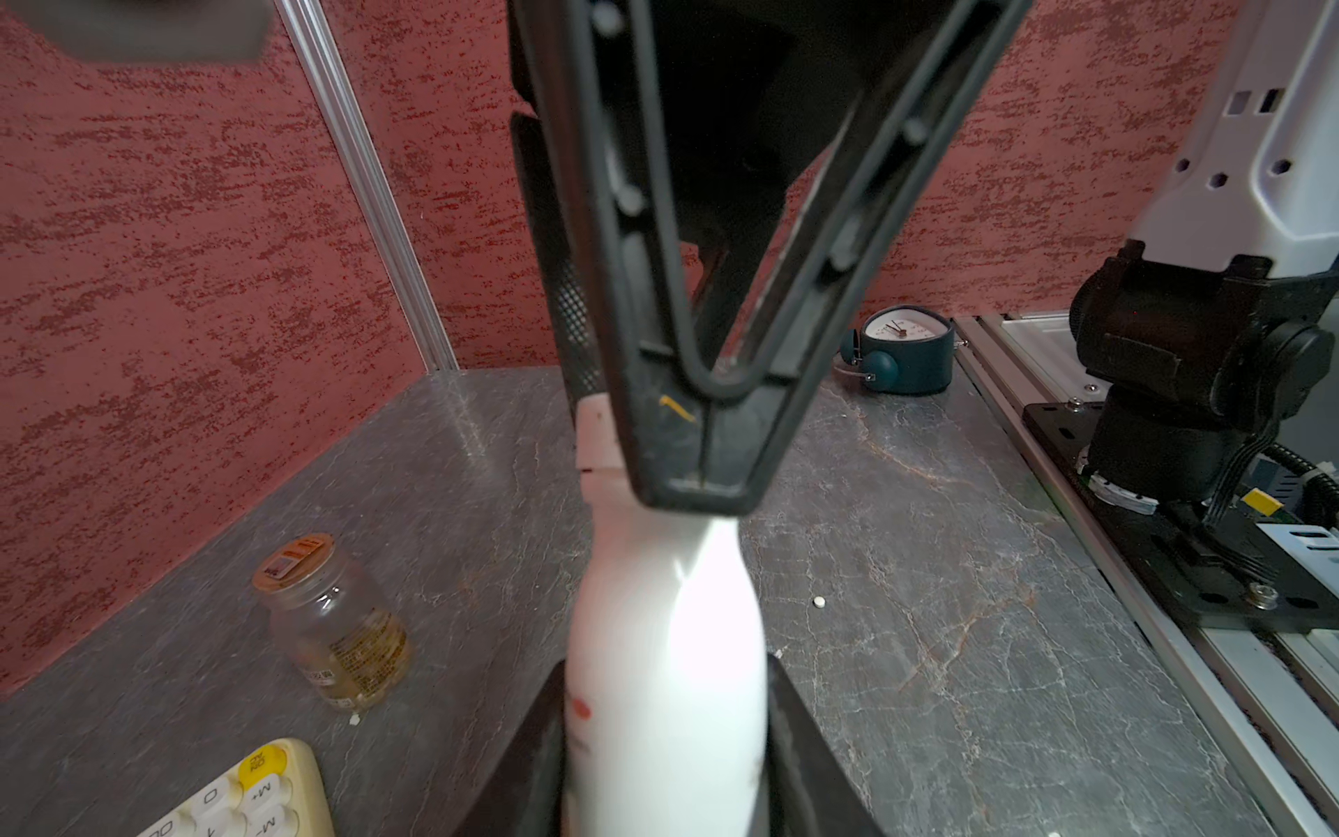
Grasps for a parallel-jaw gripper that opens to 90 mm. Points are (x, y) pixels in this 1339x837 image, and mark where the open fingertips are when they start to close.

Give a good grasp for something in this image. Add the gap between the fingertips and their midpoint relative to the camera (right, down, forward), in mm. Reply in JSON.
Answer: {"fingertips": [[250, 656], [386, 560]], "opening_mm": 70, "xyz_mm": [-188, 98, 261]}

